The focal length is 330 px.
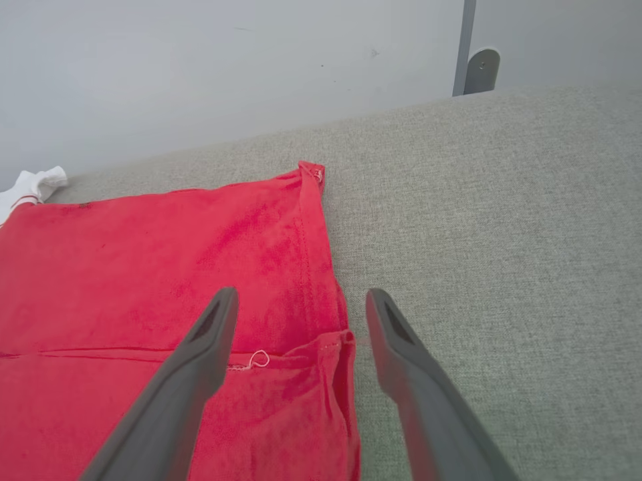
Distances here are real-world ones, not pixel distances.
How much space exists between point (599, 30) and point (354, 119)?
1.345 feet

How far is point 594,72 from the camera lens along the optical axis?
48.9cm

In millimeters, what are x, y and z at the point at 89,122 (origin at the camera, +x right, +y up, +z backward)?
(-352, 180, -474)

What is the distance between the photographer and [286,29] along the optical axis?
0.386 metres

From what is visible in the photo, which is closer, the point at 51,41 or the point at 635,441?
the point at 635,441

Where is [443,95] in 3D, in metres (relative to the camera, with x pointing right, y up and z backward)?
(0.165, 0.198, -0.461)

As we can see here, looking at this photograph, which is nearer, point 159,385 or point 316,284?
point 159,385

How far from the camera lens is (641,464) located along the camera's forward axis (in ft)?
0.417

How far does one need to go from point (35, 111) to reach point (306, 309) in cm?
55.4

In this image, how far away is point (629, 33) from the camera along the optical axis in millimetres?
445

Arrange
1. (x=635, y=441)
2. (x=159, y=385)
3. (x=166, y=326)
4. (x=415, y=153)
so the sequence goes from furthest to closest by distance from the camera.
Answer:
(x=415, y=153) > (x=166, y=326) > (x=635, y=441) > (x=159, y=385)

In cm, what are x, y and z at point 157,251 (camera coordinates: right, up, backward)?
(-11.5, -0.8, -22.4)

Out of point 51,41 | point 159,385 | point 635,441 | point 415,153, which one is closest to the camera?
point 159,385

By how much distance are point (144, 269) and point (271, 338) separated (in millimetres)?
111

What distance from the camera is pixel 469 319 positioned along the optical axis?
0.546 ft

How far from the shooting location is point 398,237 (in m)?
0.200

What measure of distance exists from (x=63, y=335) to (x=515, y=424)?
25.1cm

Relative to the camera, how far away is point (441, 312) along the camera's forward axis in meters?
0.171

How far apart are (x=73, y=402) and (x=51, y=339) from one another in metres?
0.053

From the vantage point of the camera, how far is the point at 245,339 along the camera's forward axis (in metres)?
0.171

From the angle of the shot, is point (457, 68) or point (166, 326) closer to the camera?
point (166, 326)

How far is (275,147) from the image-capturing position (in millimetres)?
281

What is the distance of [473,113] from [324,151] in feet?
0.385
